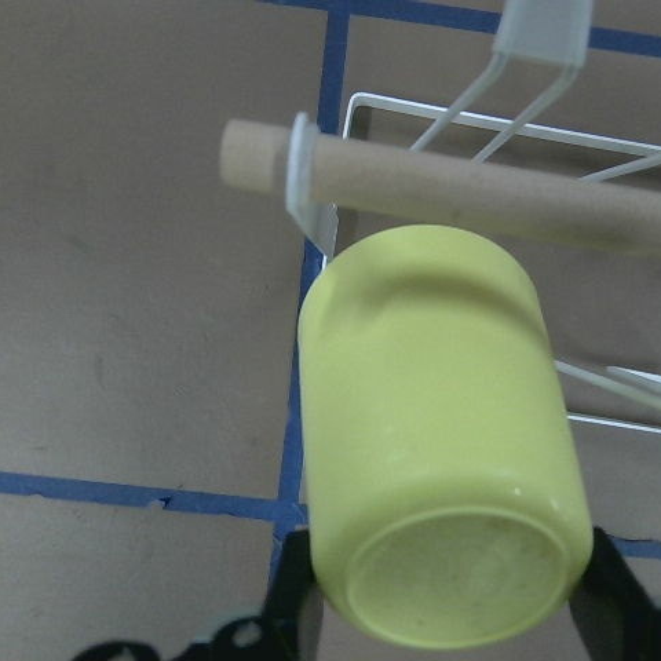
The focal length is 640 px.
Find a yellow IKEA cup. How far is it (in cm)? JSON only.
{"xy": [450, 517], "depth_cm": 12.2}
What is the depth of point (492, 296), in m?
0.158
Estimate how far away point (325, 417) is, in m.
0.147
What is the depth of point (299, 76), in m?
0.294
